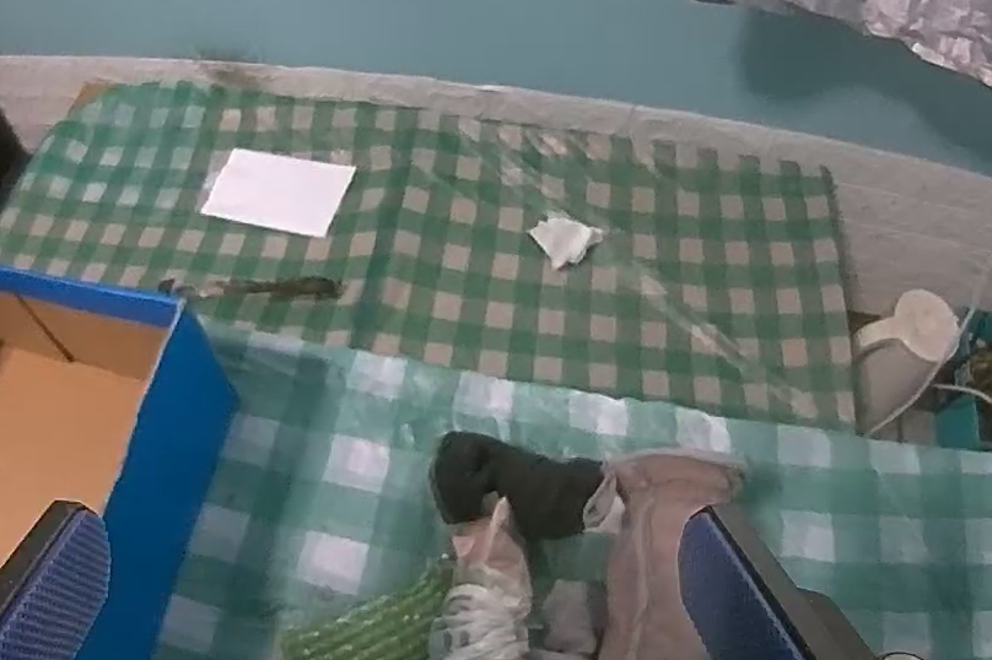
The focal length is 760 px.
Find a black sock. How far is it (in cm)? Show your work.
Location: (506, 479)
Opposite edges: (428, 471), (588, 507)
Size in the image = √((588 - 428)² + (507 - 471)²) = 164 px
Real size ≈ 8.6 cm
Distance from the camera = focal length × real size / size in the image = 760 × 8.6 / 164 = 39.9 cm
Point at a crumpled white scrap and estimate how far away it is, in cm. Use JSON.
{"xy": [562, 239], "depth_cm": 89.4}
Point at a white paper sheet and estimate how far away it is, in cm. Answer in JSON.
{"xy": [280, 190], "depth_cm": 99.0}
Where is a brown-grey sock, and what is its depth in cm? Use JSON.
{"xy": [636, 618], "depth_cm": 29.9}
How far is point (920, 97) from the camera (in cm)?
77.0
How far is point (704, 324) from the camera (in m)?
0.831
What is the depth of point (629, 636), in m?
0.301
